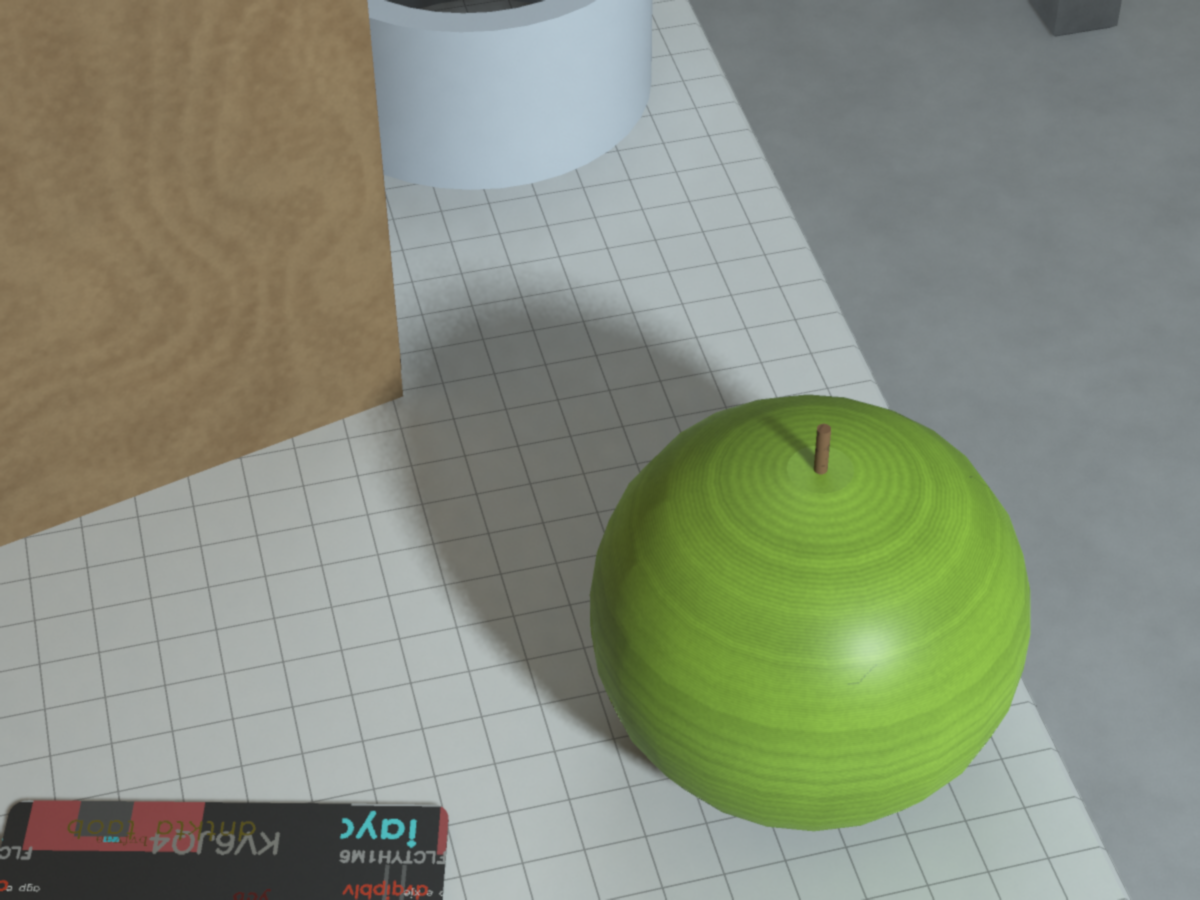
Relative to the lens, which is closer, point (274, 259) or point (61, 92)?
point (61, 92)

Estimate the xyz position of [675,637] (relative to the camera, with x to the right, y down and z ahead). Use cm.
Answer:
(1.3, 3.3, 41.2)

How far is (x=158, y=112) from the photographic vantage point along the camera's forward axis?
455mm

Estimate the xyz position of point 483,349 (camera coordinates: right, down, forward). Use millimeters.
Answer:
(-27, -24, 551)

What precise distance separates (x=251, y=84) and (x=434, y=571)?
11.1cm

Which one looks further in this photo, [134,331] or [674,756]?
[134,331]

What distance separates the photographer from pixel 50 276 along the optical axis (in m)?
0.468

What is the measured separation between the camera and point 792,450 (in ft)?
1.377

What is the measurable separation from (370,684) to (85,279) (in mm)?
100

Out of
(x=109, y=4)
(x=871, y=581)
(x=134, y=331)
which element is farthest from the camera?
(x=134, y=331)

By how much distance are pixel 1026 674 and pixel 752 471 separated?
99.9cm

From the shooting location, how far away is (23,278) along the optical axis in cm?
46.5

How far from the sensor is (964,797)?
18.08 inches

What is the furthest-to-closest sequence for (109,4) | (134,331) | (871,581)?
(134,331) > (109,4) > (871,581)

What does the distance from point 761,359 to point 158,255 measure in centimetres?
14.7

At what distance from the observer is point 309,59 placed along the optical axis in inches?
18.30

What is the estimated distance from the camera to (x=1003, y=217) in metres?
1.678

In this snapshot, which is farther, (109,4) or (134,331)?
(134,331)

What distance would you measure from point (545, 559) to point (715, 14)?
140.5 centimetres

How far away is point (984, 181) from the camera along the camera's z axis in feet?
5.599

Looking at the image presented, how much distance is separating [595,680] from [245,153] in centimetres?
12.8

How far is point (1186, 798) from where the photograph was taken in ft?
4.328

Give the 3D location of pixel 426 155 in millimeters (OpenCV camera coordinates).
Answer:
(-43, -74, 587)
